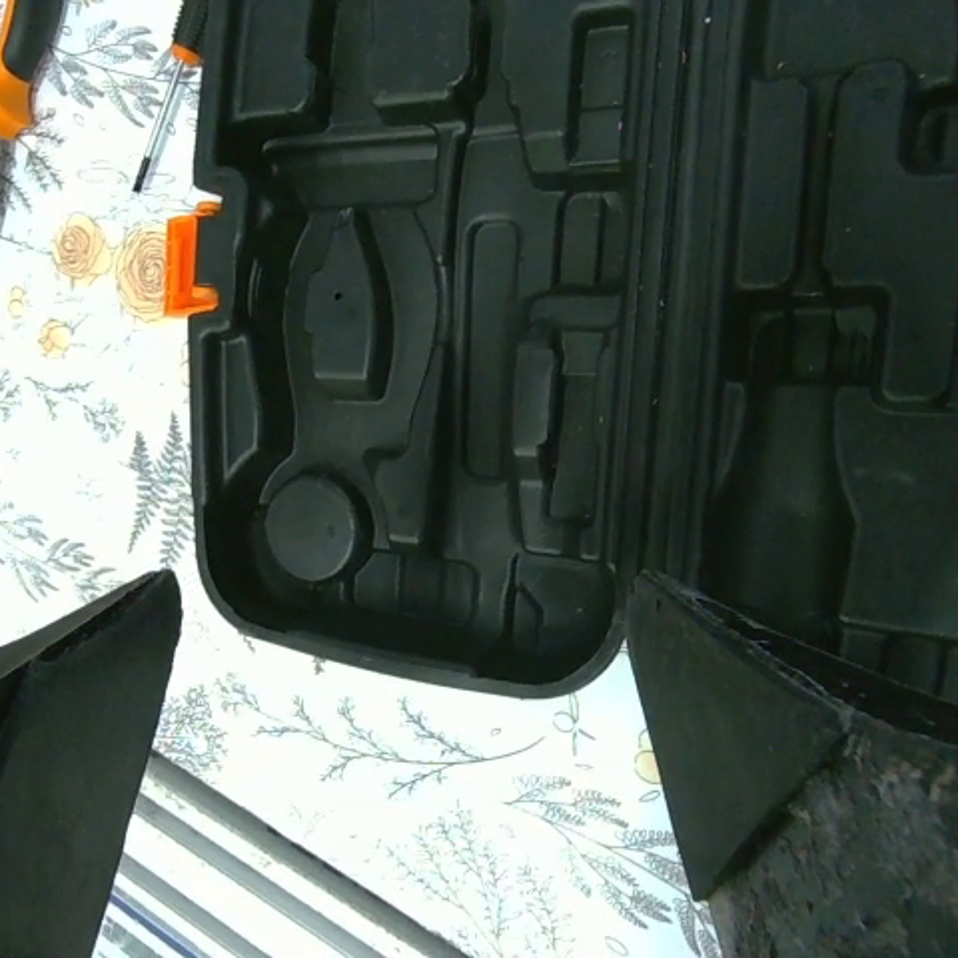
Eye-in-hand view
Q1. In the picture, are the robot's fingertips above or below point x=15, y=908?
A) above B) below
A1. A) above

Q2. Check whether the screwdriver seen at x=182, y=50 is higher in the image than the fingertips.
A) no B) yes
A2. B) yes

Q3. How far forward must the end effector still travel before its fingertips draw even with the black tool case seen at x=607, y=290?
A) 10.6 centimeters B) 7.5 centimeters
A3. A) 10.6 centimeters

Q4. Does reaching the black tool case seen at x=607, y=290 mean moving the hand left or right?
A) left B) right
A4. B) right

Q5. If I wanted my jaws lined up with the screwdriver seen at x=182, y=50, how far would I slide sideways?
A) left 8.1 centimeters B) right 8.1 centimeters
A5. A) left 8.1 centimeters

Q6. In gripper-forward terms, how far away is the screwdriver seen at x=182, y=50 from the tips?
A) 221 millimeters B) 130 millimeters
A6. A) 221 millimeters

